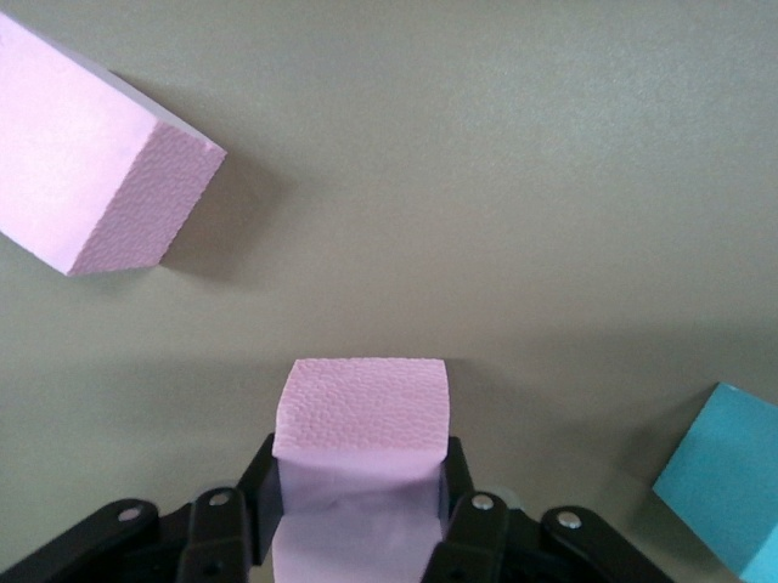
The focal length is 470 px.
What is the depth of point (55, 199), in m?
0.143
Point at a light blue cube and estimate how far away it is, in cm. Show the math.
Position in the image: (729, 480)
Endpoints: (715, 389), (715, 555)
Size in the image = 555 − 389 = 166 px
Real size ≈ 6.8 cm
Distance = focal length × real size / size in the image = 470 × 6.8 / 166 = 19.3 cm
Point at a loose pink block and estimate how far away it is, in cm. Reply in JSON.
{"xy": [91, 170], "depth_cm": 14.2}
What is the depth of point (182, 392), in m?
0.212
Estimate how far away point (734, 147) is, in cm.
19.3
